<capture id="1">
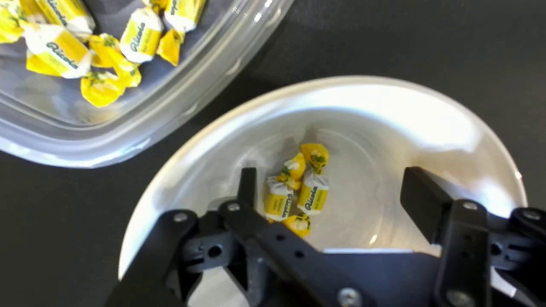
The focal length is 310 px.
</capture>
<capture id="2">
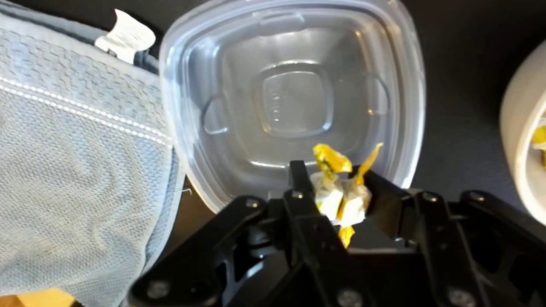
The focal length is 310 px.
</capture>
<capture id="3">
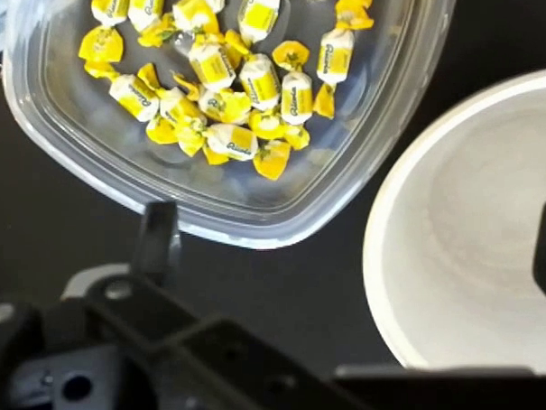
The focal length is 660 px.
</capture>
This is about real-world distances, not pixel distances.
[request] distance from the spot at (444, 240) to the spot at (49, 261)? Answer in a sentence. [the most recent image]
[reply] My estimate is 22.0 centimeters.
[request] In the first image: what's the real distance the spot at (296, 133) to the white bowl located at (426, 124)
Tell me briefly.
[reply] Just about 6.8 centimeters.
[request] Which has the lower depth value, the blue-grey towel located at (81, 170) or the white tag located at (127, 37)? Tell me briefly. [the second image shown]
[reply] The white tag, by the look of it.
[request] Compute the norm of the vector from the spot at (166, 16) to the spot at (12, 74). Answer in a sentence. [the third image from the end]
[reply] It's about 7.0 centimeters.
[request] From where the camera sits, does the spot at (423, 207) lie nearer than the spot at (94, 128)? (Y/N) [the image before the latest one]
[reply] Y
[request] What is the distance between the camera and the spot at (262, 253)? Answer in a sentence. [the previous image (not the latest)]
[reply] It's roughly 12.1 centimeters from the lens.
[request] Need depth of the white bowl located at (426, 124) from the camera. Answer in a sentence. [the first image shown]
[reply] I'd say 13.7 centimeters.
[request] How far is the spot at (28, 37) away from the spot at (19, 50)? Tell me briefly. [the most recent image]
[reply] 0.7 centimeters
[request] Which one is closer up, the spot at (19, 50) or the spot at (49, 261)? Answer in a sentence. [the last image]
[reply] The spot at (19, 50) is the nearer one.
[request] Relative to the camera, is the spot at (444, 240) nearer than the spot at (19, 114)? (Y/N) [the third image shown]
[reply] N
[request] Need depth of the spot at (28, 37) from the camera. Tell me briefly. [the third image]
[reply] Around 27.9 centimeters.
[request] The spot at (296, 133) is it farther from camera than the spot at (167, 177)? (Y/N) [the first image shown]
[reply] Y
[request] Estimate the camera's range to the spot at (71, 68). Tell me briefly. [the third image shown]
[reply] Estimated at 30.6 centimeters.
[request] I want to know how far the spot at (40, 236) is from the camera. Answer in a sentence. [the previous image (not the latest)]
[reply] The depth is 34.8 centimeters.
